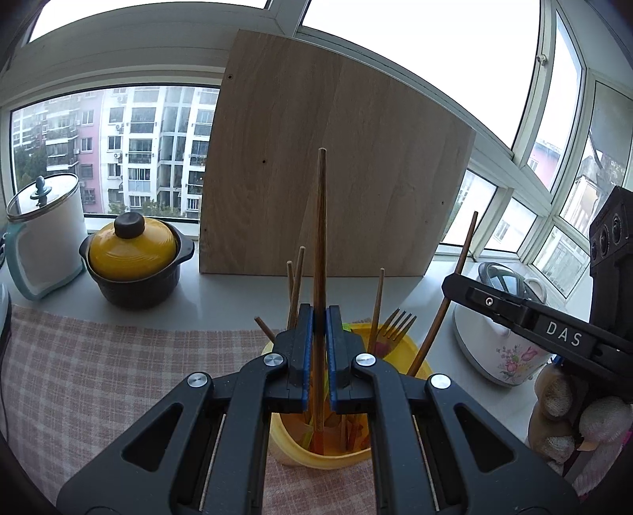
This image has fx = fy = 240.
How far off is point (254, 311) from whoever took this picture (cm)? Roughly is fine.
37
Point (285, 432) and point (410, 210): which is further from the camera?
point (410, 210)
How far off is point (527, 241) from whoever took this picture (cm)? Roughly is fine.
110
Check which of point (215, 63) and point (185, 229) is farther from the camera.
point (185, 229)
distance from camera to point (281, 384) (cm)? Roughly is fine.
7
